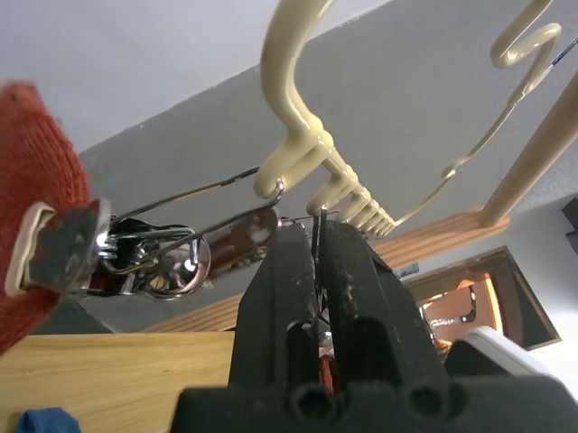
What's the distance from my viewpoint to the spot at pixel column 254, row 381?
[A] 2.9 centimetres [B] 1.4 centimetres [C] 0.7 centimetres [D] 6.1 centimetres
[D] 6.1 centimetres
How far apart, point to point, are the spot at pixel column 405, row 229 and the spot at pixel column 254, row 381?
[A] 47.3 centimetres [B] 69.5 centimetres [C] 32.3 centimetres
[A] 47.3 centimetres
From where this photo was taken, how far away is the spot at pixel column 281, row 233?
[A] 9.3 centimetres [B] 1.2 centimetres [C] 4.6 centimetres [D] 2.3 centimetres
[A] 9.3 centimetres
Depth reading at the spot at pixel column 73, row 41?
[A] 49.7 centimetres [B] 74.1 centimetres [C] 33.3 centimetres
[B] 74.1 centimetres
